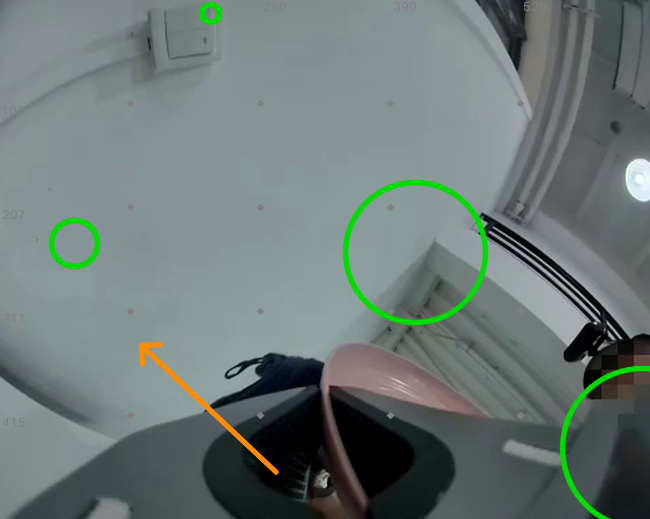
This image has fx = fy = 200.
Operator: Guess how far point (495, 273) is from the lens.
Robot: Approximately 100.9 centimeters.
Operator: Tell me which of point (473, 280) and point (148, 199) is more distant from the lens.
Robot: Point (473, 280).
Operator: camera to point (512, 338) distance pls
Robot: Approximately 112.3 centimeters.
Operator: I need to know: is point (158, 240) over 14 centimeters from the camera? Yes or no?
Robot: Yes.
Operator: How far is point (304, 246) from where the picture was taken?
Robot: Approximately 51.8 centimeters.
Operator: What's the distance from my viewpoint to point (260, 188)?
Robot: Approximately 36.6 centimeters.
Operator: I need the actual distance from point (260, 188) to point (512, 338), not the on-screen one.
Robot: Approximately 183.7 centimeters.
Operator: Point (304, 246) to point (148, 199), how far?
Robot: Approximately 34.9 centimeters.
